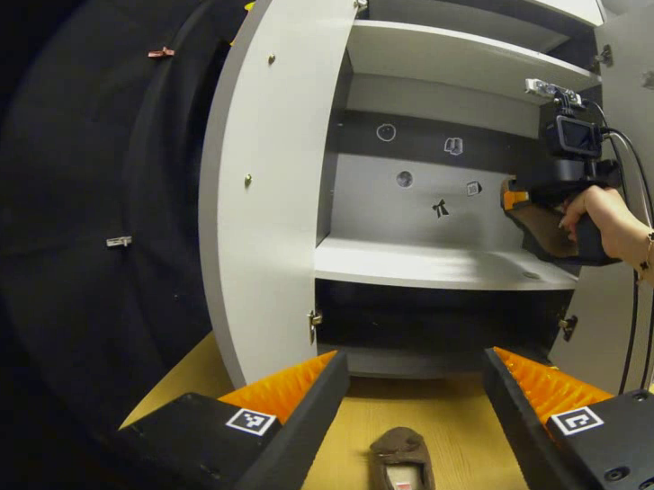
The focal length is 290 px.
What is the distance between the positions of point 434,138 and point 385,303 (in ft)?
0.639

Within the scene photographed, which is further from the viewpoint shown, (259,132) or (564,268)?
(564,268)

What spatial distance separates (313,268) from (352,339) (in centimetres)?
8.9

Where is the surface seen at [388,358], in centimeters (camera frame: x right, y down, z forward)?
(3.9, 9.6, 19.6)

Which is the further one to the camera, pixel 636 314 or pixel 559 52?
pixel 559 52

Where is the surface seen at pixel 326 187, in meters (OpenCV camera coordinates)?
(-0.002, -0.053, 0.232)

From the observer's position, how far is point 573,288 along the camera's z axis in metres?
0.145

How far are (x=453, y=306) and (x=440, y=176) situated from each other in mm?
152

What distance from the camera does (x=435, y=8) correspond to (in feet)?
0.562

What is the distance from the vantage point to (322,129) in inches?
5.95

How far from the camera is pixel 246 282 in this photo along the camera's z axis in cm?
9.1

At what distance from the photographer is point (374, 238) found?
0.275 meters

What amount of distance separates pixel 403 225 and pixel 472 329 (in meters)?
0.132

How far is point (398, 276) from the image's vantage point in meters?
0.169

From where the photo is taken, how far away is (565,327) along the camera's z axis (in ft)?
0.483

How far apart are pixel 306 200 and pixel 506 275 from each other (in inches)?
5.59

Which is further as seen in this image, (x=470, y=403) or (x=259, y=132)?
(x=470, y=403)

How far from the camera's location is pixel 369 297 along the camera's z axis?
28.7 centimetres

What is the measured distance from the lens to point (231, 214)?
0.253 feet

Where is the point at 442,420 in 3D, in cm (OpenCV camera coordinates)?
(7.4, 16.0, 17.4)

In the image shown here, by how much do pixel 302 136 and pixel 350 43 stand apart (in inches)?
5.52
